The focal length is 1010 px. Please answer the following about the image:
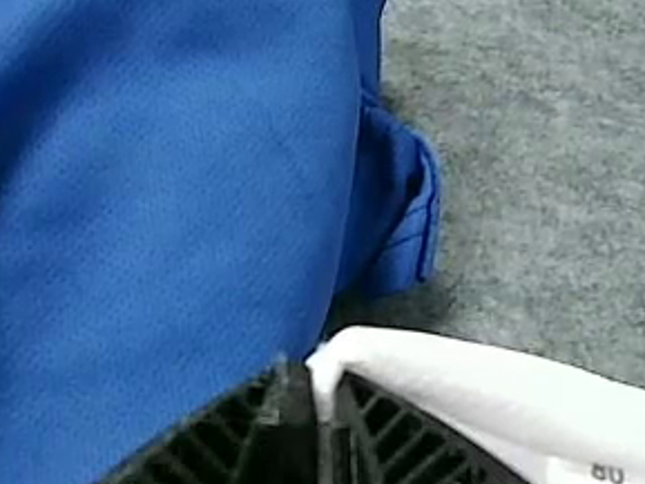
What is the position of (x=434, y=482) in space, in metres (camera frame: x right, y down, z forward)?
(0.012, 0.025, 0.107)

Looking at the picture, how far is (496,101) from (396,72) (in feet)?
0.107

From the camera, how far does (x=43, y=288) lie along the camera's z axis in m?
0.187

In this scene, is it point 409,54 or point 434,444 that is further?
point 409,54

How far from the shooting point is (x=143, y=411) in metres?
0.175

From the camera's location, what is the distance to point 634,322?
224 millimetres

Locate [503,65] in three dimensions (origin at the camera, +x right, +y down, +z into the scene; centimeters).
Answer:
(5.2, -5.1, 29.0)

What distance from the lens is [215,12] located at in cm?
19.9

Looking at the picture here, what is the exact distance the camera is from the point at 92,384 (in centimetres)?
17.9

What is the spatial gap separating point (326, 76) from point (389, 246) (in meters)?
0.051

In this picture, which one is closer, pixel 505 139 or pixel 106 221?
pixel 106 221

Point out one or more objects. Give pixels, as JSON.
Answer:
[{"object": "blue shirt", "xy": [52, 166]}]

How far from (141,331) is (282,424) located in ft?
0.221

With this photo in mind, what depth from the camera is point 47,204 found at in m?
0.191

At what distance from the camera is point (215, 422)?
4.67 inches

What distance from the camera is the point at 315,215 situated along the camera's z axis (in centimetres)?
18.5

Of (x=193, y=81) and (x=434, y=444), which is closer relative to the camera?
(x=434, y=444)
